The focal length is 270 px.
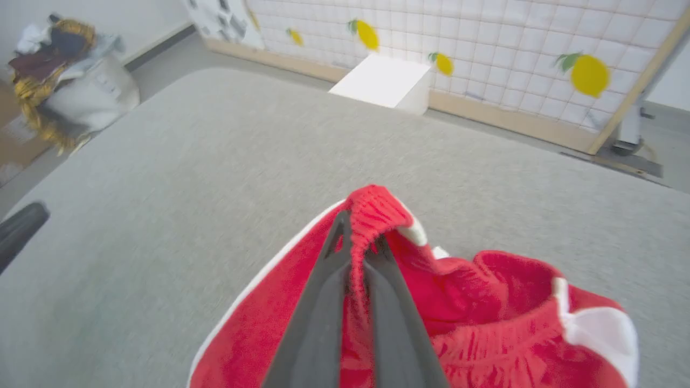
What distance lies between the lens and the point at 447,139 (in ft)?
0.965

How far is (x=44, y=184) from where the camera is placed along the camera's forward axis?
1.296 ft

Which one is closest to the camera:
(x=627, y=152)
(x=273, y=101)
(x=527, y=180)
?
(x=527, y=180)

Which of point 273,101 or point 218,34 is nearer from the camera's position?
point 273,101

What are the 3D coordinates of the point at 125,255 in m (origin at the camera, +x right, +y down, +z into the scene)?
(-0.233, 0.066, 0.278)

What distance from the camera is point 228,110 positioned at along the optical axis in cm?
40.8

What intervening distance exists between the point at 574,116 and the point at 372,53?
544 millimetres

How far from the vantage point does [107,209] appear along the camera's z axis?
1.071 feet

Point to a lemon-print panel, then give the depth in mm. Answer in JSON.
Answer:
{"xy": [484, 49], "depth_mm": 605}

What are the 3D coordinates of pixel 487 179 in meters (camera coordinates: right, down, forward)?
(0.135, -0.013, 0.252)

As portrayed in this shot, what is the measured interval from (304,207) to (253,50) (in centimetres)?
114.2

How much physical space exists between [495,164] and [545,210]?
0.204ft

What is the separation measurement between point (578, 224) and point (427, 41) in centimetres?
62.0

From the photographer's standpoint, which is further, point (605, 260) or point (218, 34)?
point (218, 34)

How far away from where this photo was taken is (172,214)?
0.296m

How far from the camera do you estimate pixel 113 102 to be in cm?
112.1

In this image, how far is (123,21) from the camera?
1.333 metres

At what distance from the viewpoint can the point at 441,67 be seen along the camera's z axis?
70.1 centimetres
